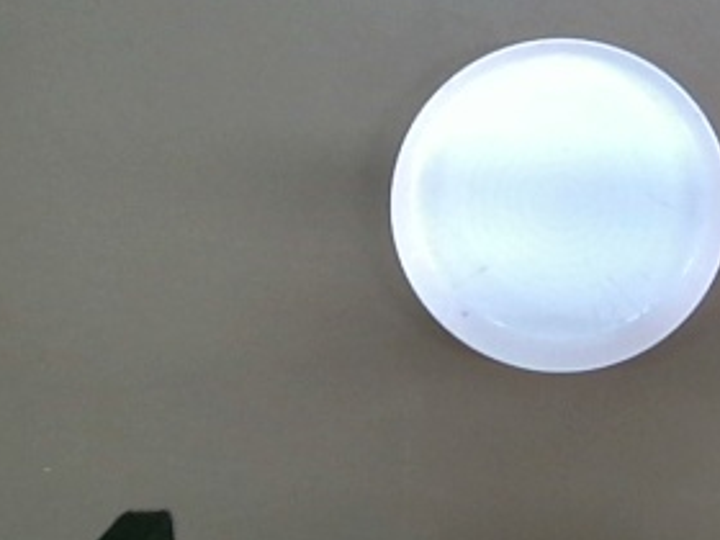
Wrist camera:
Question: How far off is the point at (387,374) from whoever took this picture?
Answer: about 58.8 cm

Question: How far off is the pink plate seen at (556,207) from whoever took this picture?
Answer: about 54.3 cm

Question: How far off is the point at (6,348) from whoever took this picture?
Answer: about 62.8 cm

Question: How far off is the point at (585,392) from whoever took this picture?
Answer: about 56.7 cm

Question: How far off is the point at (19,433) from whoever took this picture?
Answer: about 63.9 cm

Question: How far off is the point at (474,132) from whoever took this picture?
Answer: about 54.1 cm

